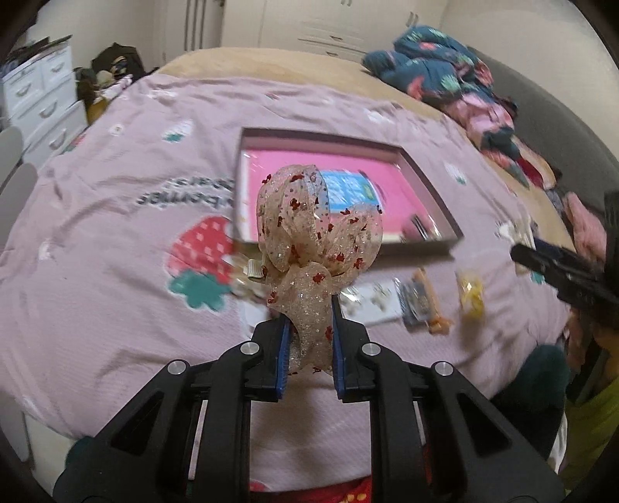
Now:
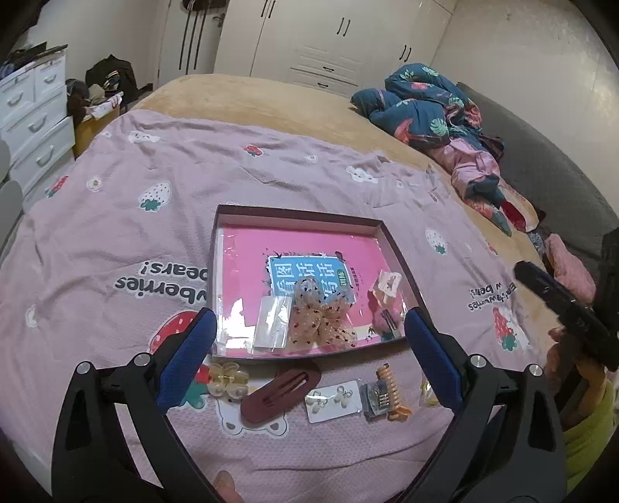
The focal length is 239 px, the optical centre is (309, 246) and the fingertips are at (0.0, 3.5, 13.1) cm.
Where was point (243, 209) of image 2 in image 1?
[268, 131]
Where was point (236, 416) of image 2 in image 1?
[260, 317]
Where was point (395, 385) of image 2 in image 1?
[433, 291]
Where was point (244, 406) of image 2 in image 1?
[269, 305]
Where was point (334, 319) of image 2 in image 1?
[364, 221]
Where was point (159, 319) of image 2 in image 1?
[182, 225]
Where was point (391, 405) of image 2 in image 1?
[432, 312]
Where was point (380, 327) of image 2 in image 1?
[410, 235]
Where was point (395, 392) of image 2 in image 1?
[435, 298]
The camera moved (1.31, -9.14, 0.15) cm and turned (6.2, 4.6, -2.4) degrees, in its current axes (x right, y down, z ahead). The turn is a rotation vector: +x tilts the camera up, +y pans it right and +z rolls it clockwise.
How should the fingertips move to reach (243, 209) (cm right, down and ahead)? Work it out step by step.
Match in image 1: (268, 131)
Lens distortion: too large to triangulate
Depth by eye: about 35.4 cm
Right of the camera: about -10.1 cm
Down from the camera: about -5.8 cm
Offset = (right, down, depth) - fingertips = (-10.1, -5.8, 35.4) - (0.0, 3.5, 13.1) = (-10.1, -9.3, 22.3) cm
Would closing now pinch that exact spot? no
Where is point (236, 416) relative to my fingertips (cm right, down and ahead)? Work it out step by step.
Match in image 1: (260, 317)
Lens distortion: too large to triangulate
Depth by eye: about 19.3 cm
Right of the camera: about -7.5 cm
Down from the camera: about 17.5 cm
Offset = (right, down, depth) - fingertips = (-7.5, 17.5, 19.3) - (0.0, 3.5, 13.1) = (-7.5, 14.0, 6.2) cm
Would closing now pinch that exact spot? no
